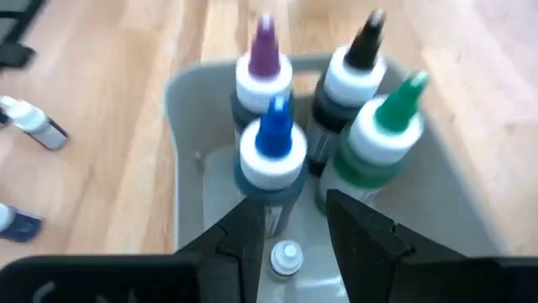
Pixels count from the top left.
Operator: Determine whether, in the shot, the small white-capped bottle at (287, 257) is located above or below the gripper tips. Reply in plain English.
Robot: In the shot, the small white-capped bottle at (287, 257) is below the gripper tips.
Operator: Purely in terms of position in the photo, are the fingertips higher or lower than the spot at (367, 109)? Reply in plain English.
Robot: In the photo, the fingertips appear lower than the spot at (367, 109).
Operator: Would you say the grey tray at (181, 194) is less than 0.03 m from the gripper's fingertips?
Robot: no
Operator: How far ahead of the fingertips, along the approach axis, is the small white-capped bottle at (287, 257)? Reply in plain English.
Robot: Along where the gripper points, the separation between its tips and the small white-capped bottle at (287, 257) is 1.0 in.
